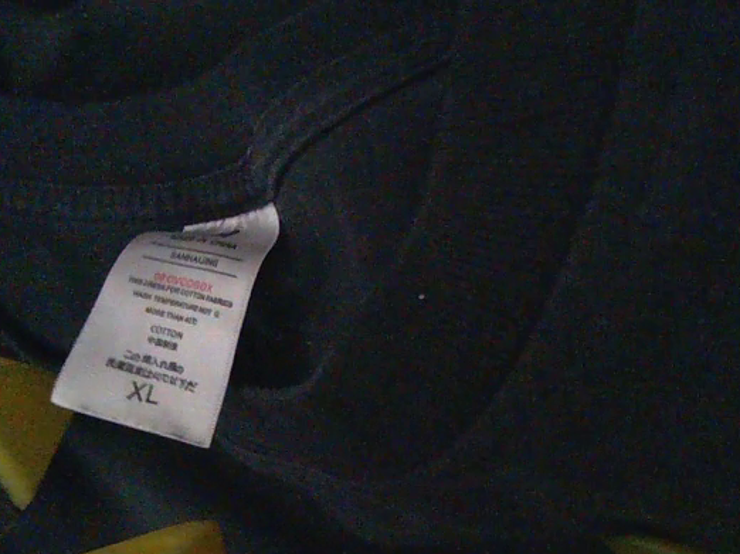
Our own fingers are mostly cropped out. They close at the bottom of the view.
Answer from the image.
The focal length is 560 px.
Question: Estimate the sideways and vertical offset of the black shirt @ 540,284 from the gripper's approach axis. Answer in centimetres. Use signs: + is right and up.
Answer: (2.0, 4.5)

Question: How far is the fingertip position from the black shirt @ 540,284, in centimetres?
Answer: 5.0

